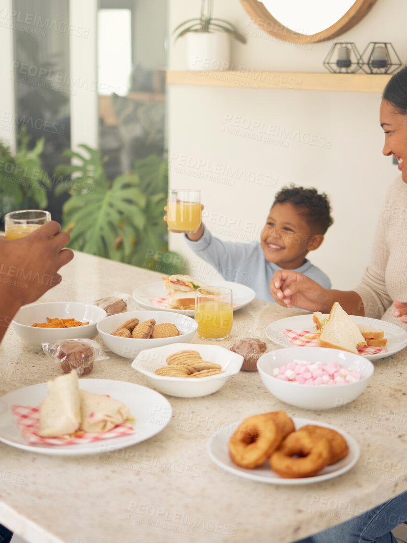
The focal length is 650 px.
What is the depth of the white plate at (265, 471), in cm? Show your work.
Edges: (209, 457), (358, 446)
Actual size ≈ 21.9 cm
Apparent size = √((358 - 209)² + (457 - 446)²) = 149 px
Distance from the camera = focal length · actual size / apparent size = 650 · 21.9 / 149 = 95.5 cm
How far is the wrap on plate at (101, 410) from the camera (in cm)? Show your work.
Edges: (80, 413), (130, 413)
Actual size ≈ 8.1 cm
Apparent size = 130 - 80 = 50 px
Distance from the camera = focal length · actual size / apparent size = 650 · 8.1 / 50 = 105.3 cm
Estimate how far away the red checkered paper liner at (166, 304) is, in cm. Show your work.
Edges: (148, 300), (235, 307)
Actual size ≈ 23.2 cm
Apparent size = √((235 - 148)² + (307 - 300)²) = 87 px
Distance from the camera = focal length · actual size / apparent size = 650 · 23.2 / 87 = 173.3 cm
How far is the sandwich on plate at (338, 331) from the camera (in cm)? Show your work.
Edges: (341, 306), (319, 346)
Actual size ≈ 9.7 cm
Apparent size = √((341 - 319)² + (346 - 306)²) = 46 px
Distance from the camera = focal length · actual size / apparent size = 650 · 9.7 / 46 = 137.1 cm
